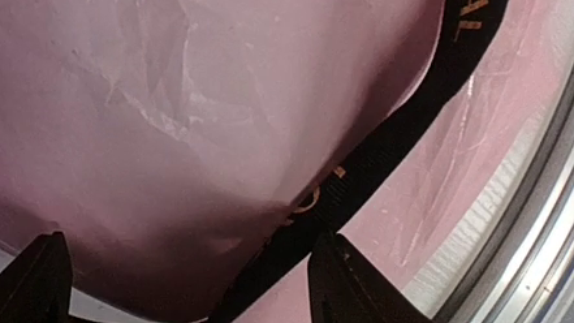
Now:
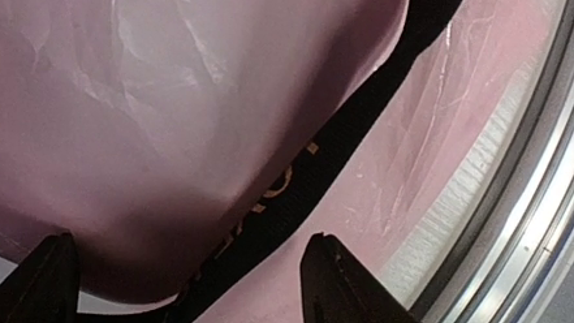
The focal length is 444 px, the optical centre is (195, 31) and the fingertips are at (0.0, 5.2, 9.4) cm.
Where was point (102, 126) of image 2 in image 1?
[164, 157]
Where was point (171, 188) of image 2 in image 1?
[218, 215]
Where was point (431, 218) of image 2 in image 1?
[441, 254]
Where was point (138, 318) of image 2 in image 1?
out of view
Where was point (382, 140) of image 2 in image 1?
[406, 180]
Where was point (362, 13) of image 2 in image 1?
[396, 63]
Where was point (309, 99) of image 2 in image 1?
[346, 138]
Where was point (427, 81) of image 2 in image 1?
[449, 127]
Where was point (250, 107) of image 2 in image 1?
[296, 145]
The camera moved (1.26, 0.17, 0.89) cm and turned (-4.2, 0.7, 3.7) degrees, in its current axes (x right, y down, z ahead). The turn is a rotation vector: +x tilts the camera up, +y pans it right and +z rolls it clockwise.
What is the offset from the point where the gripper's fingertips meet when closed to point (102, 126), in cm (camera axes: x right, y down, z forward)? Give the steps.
Match in image 1: (164, 157)
Lens distortion: small
Corrected for the turn = (164, 157) rotated by (4.2, -0.7, -3.7) degrees = (166, 124)
Shift in x = 166 - 102 = 64 px
Pixels from centre = 166 - 195 = -29 px
Depth = (focal length * move right - pixels from centre * move ahead) / shift = (444 * 1.26 - (-29) * 0.89) / 64 = (559.44 - (-25.81)) / 64 = 585.25 / 64 = 9.1 cm
Right of the camera = (x - centre x) * depth / focal length = (102 - 195) * 9.1 / 444 = -1.9 cm
Down from the camera = (y - centre y) * depth / focal length = (126 - 31) * 9.1 / 444 = 1.9 cm
From the fingertips = (right, down, depth) - fingertips = (-1.9, 1.9, 9.1) - (0.0, 5.2, 9.4) = (-1.9, -3.3, -0.3) cm
Would the fingertips close on that exact spot? no
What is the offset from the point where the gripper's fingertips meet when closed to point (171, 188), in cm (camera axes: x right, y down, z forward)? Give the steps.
Match in image 1: (218, 215)
Lens distortion: too large to triangulate
Estimated depth ≈ 9.3 cm
Right of the camera ≈ -0.5 cm
Down from the camera ≈ 3.5 cm
From the fingertips = (right, down, depth) - fingertips = (-0.5, 3.5, 9.3) - (0.0, 5.2, 9.4) = (-0.5, -1.7, -0.1) cm
Would the fingertips close on that exact spot? maybe
